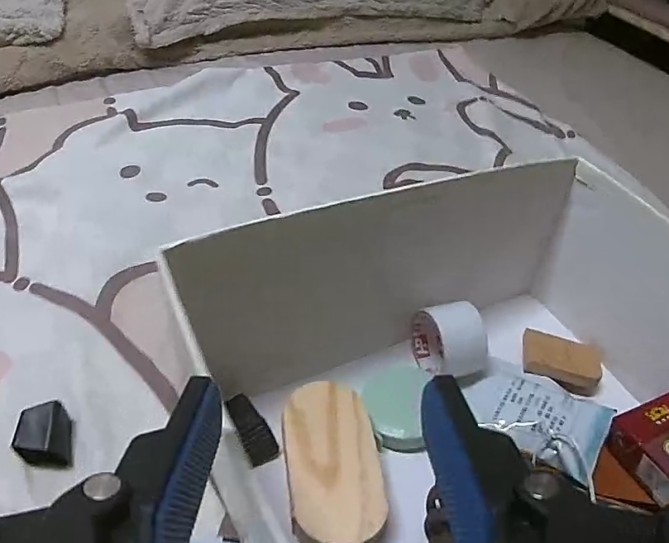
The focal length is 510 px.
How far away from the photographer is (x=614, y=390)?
11.58 inches

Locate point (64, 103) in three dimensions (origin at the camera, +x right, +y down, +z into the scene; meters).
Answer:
(-0.315, -0.196, 0.511)

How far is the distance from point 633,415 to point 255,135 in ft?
1.33

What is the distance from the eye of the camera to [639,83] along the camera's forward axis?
0.80m

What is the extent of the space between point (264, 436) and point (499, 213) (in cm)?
17.8

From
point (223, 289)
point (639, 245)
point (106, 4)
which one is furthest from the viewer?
point (106, 4)

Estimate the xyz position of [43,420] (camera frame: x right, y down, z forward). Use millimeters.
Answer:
(-145, 75, 216)

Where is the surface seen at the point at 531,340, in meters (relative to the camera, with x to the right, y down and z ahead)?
(0.126, 0.045, 0.308)

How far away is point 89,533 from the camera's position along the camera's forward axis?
6.2 centimetres

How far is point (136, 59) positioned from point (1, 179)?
307mm

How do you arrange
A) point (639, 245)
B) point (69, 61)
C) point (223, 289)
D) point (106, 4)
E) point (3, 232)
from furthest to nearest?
1. point (106, 4)
2. point (69, 61)
3. point (3, 232)
4. point (639, 245)
5. point (223, 289)

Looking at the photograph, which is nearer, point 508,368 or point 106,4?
point 508,368

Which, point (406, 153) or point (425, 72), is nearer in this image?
point (406, 153)

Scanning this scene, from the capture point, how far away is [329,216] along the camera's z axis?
222 mm

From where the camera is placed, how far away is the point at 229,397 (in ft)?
0.86

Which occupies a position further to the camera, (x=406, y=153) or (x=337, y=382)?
(x=406, y=153)

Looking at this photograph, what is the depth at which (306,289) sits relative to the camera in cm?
24.1

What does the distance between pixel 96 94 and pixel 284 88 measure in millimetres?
229

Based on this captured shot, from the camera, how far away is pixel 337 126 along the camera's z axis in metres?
0.52

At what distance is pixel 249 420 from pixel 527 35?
940mm

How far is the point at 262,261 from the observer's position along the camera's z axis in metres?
0.22

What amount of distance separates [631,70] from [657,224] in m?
0.81

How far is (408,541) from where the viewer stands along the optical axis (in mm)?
213
